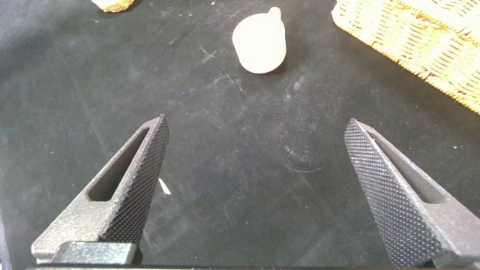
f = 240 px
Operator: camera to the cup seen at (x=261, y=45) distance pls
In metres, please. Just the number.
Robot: 0.251
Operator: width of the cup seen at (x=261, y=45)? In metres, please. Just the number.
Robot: 0.054
